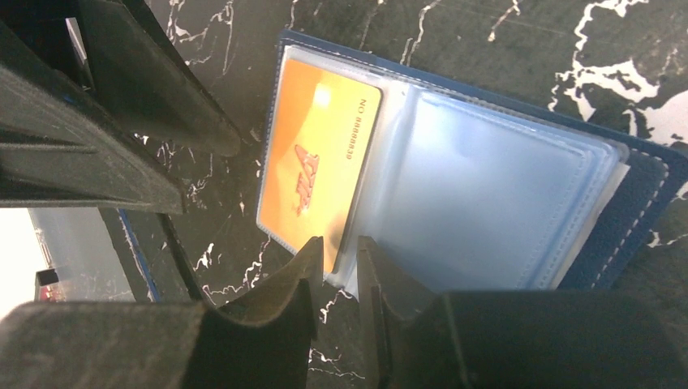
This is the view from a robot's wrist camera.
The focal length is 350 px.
Query: If something struck the card holder at [631, 169] on its left as seen in the photo, would the card holder at [631, 169] move toward the middle or the edge of the frame?
Result: the edge
Query: To put the card holder at [631, 169] at the image centre by sliding the object itself, should it move left or right?
Result: left
